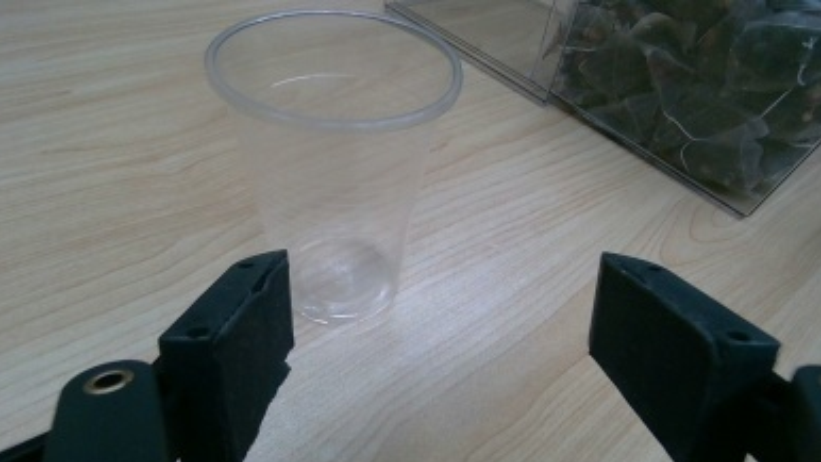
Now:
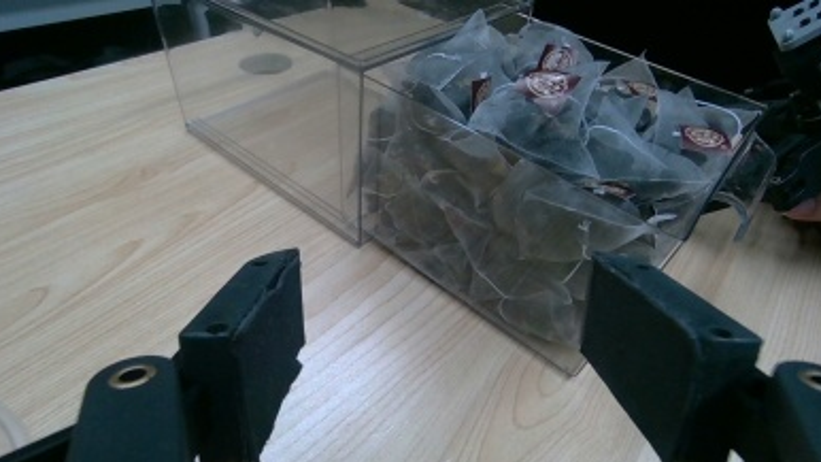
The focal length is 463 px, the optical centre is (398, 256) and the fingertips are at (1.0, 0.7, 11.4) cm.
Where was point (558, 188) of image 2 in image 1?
[784, 15]
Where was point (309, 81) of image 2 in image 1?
out of view
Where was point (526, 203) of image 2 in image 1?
[747, 31]
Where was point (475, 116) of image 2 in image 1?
out of view
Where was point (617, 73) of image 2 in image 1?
out of view
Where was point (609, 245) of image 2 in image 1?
out of view
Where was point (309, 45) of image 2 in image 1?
out of view
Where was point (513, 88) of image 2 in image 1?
out of view
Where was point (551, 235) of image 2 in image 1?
[767, 61]
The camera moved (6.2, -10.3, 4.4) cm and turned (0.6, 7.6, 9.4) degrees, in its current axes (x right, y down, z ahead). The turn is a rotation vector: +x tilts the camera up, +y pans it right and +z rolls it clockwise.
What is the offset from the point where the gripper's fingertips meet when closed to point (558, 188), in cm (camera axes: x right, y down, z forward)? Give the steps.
Same point in image 1: (784, 15)
Lens distortion: small
With the camera's turn undone = (784, 15) rotated by (-0.6, -7.6, -9.4) degrees = (650, -8)
Parallax in y = -8 - 188 = -196 px
Pixels from centre = -8 - 256 = -264 px
Depth = (focal length · move down - pixels from centre · move ahead) / parallax = (463 · (-10.3) - (-264) · 4.4) / (-196) = (-4768.9 - (-1161.6)) / (-196) = -3607.3 / (-196) = 18.4 cm
Right of the camera = (x - centre x) · depth / focal length = (558 - 398) · 18.4 / 463 = 6.4 cm
Down from the camera = (y - centre y) · depth / focal length = (188 - 256) · 18.4 / 463 = -2.7 cm
From the fingertips = (right, down, depth) - fingertips = (6.4, -2.7, 18.4) - (1.0, 0.7, 11.4) = (5.4, -3.4, 7.0) cm
Between the fingers? no
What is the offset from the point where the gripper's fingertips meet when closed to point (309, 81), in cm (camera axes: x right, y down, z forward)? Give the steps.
Same point in image 1: out of view, so can't triangulate
Estimated depth ≈ 22.7 cm
Right of the camera = (x - centre x) · depth / focal length = (309 - 398) · 22.7 / 463 = -4.4 cm
Down from the camera = (y - centre y) · depth / focal length = (81 - 256) · 22.7 / 463 = -8.6 cm
From the fingertips = (right, down, depth) - fingertips = (-4.4, -8.6, 22.7) - (1.0, 0.7, 11.4) = (-5.4, -9.3, 11.3) cm
Between the fingers? no
